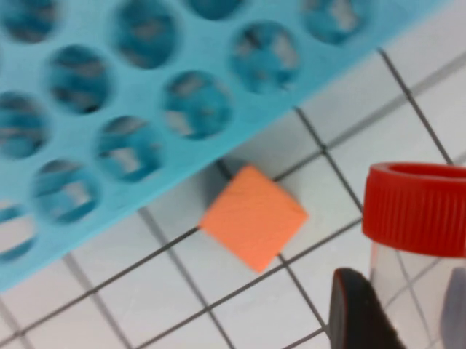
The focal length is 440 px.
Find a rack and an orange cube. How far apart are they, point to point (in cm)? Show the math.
Rack: pixel (138, 91), depth ~ 17.2 cm
Orange cube: pixel (254, 217), depth ~ 19.0 cm
Offset in the image plane ~ 6.9 cm
Depth offset = 19.0 - 17.2 = 1.8 cm
Total distance = sqrt(offset in the image plane**2 + depth offset**2) = sqrt(6.9**2 + 1.8**2) = 7.1 cm
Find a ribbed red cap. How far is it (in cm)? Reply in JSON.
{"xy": [415, 211], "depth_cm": 9.0}
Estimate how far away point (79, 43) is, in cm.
17.0
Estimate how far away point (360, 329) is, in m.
0.083
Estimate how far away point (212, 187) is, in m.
0.224
